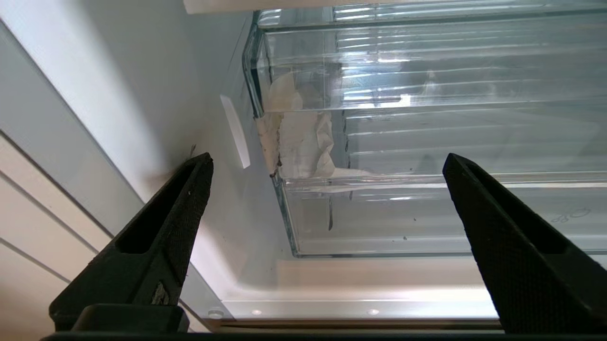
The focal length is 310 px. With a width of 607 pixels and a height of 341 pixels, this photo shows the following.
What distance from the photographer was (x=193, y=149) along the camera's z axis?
0.407ft
